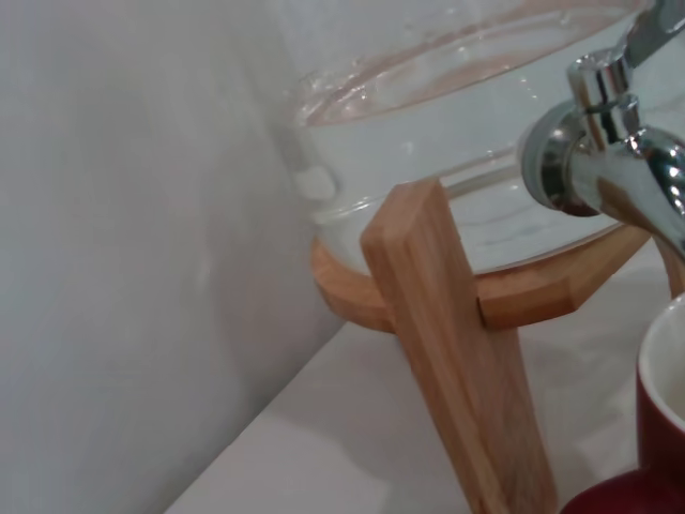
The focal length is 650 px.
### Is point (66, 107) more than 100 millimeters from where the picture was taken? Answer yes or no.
yes

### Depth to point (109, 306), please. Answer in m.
Around 0.307 meters.

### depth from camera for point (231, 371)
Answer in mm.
The depth is 364 millimeters.

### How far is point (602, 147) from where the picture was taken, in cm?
Maybe 16.0 centimeters.

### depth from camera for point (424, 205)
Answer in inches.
Close to 6.8 inches.

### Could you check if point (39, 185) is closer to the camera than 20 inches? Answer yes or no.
yes

